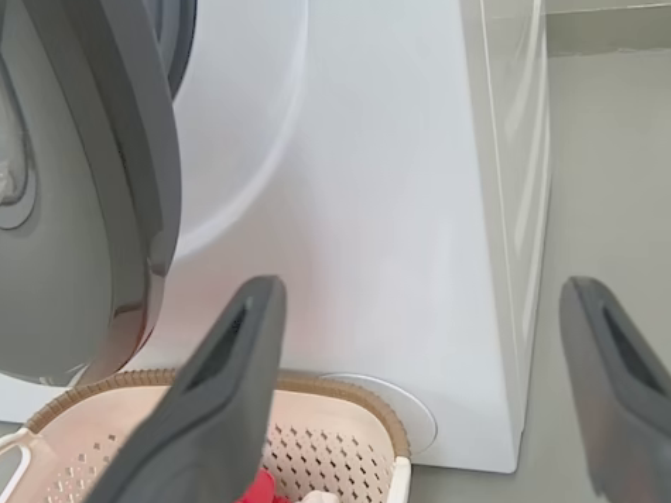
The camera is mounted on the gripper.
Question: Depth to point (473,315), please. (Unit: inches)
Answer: Looks like 17.0in.

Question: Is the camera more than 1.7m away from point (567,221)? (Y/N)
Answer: N.

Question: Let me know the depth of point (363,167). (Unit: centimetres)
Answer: About 37.7cm.

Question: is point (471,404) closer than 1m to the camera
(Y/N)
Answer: Y.

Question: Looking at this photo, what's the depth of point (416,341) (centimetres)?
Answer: Maybe 46.2cm.

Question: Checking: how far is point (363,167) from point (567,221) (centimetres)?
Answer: approx 46.2cm

